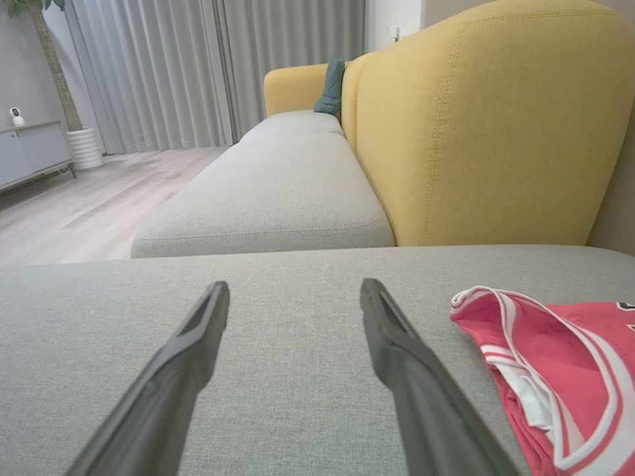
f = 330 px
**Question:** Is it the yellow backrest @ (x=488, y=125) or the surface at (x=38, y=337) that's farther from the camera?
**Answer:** The yellow backrest @ (x=488, y=125) is the more distant one.

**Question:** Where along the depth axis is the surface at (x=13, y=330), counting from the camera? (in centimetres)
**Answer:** 32.4 cm, roughly.

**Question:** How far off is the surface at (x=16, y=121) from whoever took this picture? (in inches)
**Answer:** About 98.2 in from the camera.

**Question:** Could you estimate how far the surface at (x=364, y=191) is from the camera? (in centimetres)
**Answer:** The camera is 80.6 cm from the surface at (x=364, y=191).

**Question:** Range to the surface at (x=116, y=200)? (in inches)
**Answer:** Maybe 81.5 in.

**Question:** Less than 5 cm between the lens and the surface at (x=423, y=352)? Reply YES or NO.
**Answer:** NO

